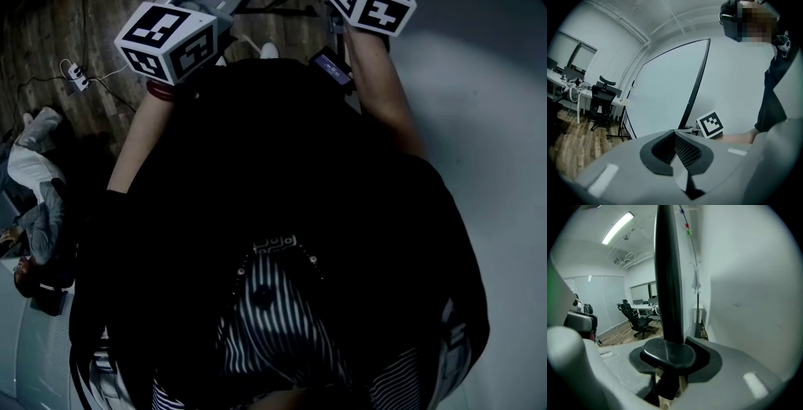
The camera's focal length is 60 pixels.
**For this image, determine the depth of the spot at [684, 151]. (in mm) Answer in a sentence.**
The image puts the spot at [684, 151] at a depth of 74mm.

